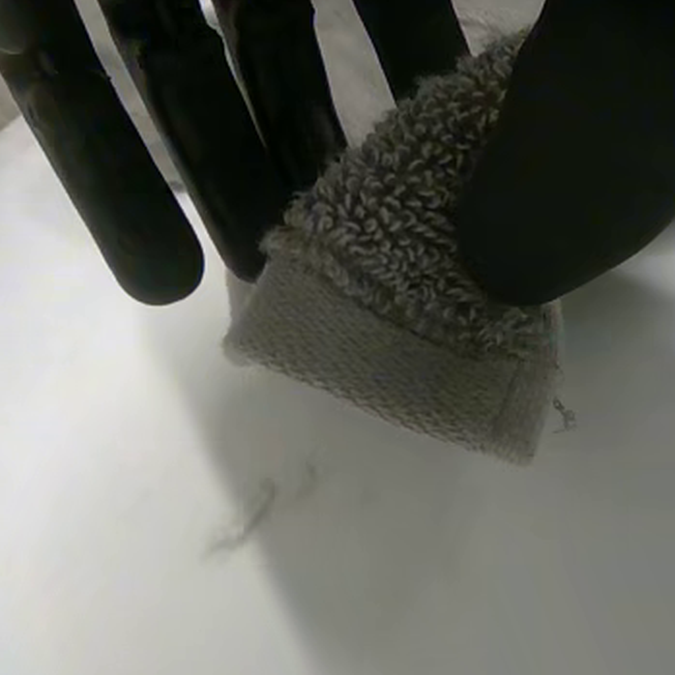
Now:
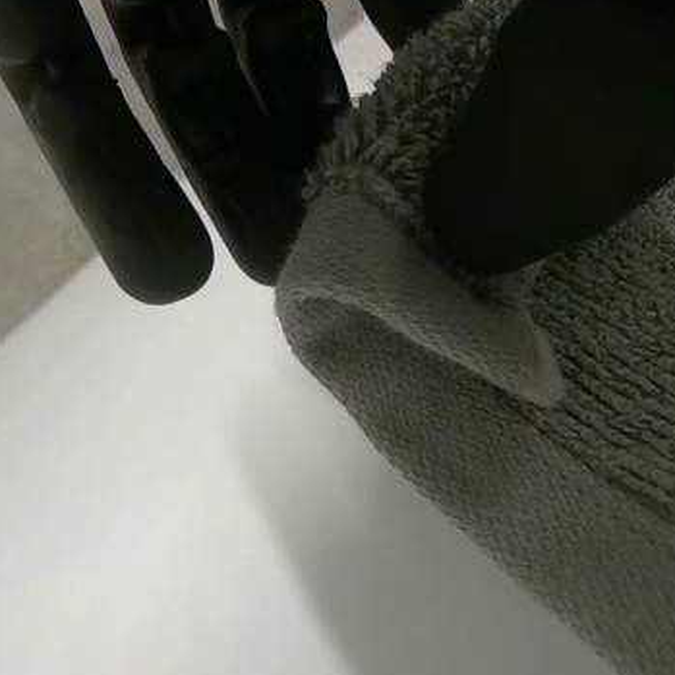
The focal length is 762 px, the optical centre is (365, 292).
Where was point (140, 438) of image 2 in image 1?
[23, 245]
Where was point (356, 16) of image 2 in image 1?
out of view
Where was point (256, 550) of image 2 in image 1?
[97, 299]
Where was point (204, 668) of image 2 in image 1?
[43, 377]
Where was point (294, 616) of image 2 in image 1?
[116, 333]
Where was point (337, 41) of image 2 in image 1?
out of view
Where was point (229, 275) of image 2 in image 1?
hidden
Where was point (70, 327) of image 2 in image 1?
out of view
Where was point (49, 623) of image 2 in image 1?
out of view
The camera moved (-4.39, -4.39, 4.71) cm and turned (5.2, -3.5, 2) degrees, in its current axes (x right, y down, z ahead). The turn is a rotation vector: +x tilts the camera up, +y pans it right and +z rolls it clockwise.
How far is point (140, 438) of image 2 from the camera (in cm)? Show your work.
In image 1: (23, 245)
Lens distortion: small
Without the rotation = (23, 245) rotated by (-5.2, 3.5, -2) degrees = (78, 325)
Disparity in y = 325 - 438 = -113 px
Pixels from centre = 325 - 292 = 33 px
Depth = (focal length * move down - pixels from centre * move ahead) / disparity = (762 * (-4.39) - 33 * 4.71) / (-113) = (-3345.18 - 155.43) / (-113) = -3500.61 / (-113) = 31.0 cm
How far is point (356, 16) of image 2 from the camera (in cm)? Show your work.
In image 1: out of view, so can't triangulate
Depth ≈ 62.4 cm
